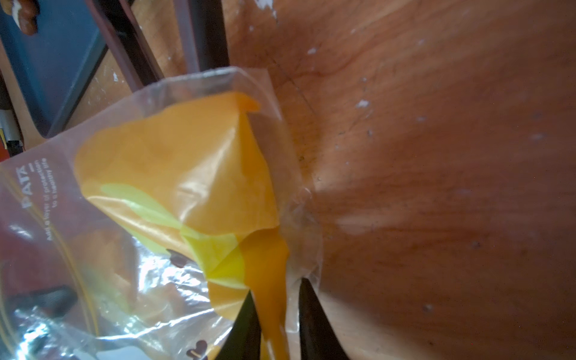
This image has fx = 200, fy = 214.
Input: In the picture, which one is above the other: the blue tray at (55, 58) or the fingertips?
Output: The blue tray at (55, 58) appears above the fingertips in the picture.
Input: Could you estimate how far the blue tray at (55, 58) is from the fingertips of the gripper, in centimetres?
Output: Estimated at 29.6 cm.
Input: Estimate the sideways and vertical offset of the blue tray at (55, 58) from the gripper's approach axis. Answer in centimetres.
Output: It's 22.7 cm left and 9.6 cm up.
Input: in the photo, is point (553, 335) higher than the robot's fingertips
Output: No.
